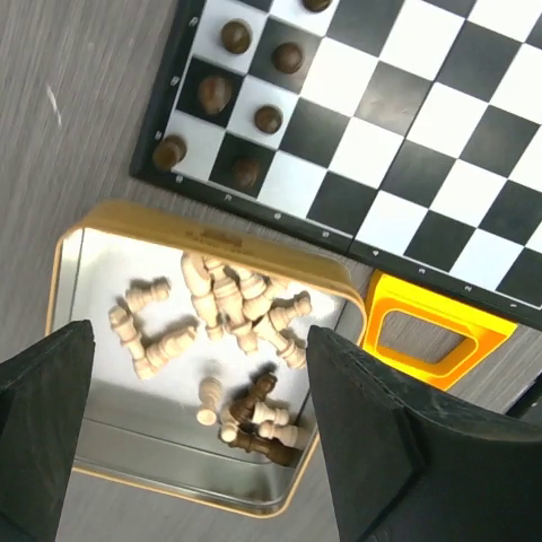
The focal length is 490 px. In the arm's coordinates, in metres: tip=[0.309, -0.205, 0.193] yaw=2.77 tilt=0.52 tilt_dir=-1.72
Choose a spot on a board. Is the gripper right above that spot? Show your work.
Board: at (468, 158)
Spot straight below the gripper: (232, 209)
Gap right in the image ≈ 0.132 m
Gap up in the image ≈ 0.033 m
Image right, in the arm's axes = (cos(yaw), sin(yaw)) = (cos(2.77), sin(2.77)) = (-0.932, 0.363)
Image up, in the arm's axes = (-sin(yaw), cos(yaw)) = (-0.363, -0.932)
Move = gap right · image right + gap up · image up = 0.132 · (-0.932, 0.363) + 0.033 · (-0.363, -0.932) = (-0.135, 0.017) m
Target = tip + move = (0.309, -0.205) + (-0.135, 0.017) = (0.174, -0.188) m
Distance to move = √((-0.135)² + 0.017²) = 0.136 m
Lined up (within 0.02 m)? 0.136 ≥ 0.02, so no
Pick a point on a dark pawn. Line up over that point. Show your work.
Dark pawn: at (235, 34)
Spot straight below the gripper: (232, 209)
Gap right in the image ≈ 0.000 m
Gap up in the image ≈ 0.097 m
Image right, in the arm's axes = (cos(yaw), sin(yaw)) = (cos(2.77), sin(2.77)) = (-0.932, 0.363)
Image up, in the arm's axes = (-sin(yaw), cos(yaw)) = (-0.363, -0.932)
Move = gap right · image right + gap up · image up = 0.000 · (-0.932, 0.363) + 0.097 · (-0.363, -0.932) = (-0.035, -0.090) m
Target = tip + move = (0.309, -0.205) + (-0.035, -0.090) = (0.274, -0.295) m
Distance to move = √((-0.035)² + (-0.090)²) = 0.097 m
Lined up already (within 0.02 m)? 0.097 ≥ 0.02, so no
